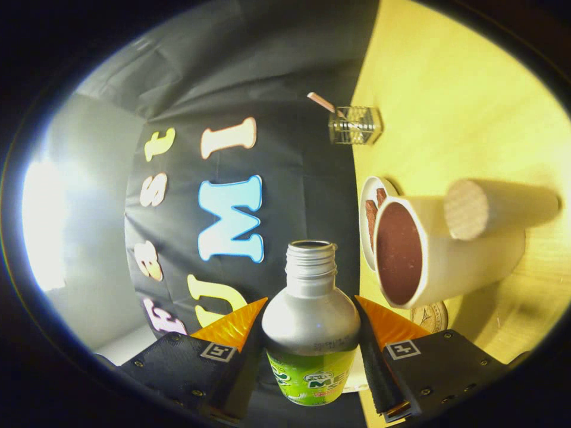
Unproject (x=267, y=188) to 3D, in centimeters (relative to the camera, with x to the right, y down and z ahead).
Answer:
(-6.2, -10.0, 66.6)

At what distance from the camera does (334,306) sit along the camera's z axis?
94mm

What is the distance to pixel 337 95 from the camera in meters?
0.64

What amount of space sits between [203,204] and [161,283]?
54.0 centimetres

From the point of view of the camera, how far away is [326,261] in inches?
3.91

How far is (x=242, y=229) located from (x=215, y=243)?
0.13 meters

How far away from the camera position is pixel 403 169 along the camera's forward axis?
0.790 feet

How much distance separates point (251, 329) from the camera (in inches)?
3.66

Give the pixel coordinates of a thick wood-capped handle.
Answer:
(480,209)

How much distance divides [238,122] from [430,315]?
907mm

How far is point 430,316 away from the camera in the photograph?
13.6 centimetres

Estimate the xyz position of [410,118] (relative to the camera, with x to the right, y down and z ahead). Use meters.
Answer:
(0.156, -0.148, 0.187)

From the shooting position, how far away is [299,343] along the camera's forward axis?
0.268 ft

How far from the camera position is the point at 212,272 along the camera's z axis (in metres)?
0.70

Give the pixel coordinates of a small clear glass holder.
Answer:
(354, 125)

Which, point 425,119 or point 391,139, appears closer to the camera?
point 425,119

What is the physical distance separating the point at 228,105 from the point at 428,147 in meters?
0.89

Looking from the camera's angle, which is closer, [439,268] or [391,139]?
[439,268]

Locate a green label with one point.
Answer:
(312,377)

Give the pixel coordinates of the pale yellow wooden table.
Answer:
(461, 101)

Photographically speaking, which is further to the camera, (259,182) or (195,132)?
(195,132)

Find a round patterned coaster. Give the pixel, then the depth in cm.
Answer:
(431, 316), 13.5 cm
